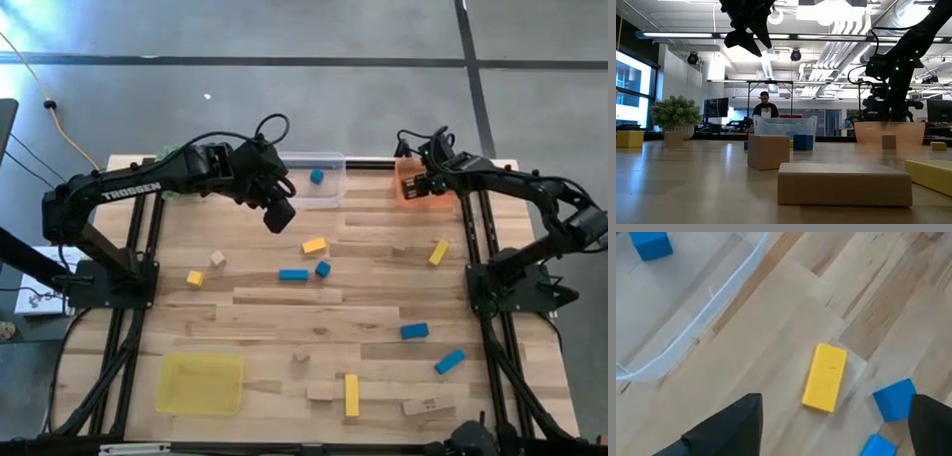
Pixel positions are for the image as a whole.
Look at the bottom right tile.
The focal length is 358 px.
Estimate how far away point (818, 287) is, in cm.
36.9
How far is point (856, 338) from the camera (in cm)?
36.3
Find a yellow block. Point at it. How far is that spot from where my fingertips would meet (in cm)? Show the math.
Where the fingertips would meet: pixel (843, 412), depth ~ 11.0 cm
Yellow block: pixel (824, 376), depth ~ 33.2 cm
Forward = object depth - fingertip depth = 33.2 - 11.0 = 22.2 cm
Right of the fingertips ~ 0.4 cm
Down from the fingertips ~ 0.5 cm
Distance = sqrt(forward**2 + right**2 + down**2) = sqrt(22.2**2 + 0.4**2 + 0.5**2) = 22.2 cm
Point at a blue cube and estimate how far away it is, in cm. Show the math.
Position in the image: (895, 399)
Opposite edges: (880, 409), (915, 394)
Size in pixels = sqrt((915 - 880)**2 + (409 - 394)**2) = 38 px
Actual size ~ 3.6 cm
Depth = focal length * actual size / size in pixels = 358 * 3.6 / 38 = 33.9 cm
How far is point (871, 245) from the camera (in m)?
0.39
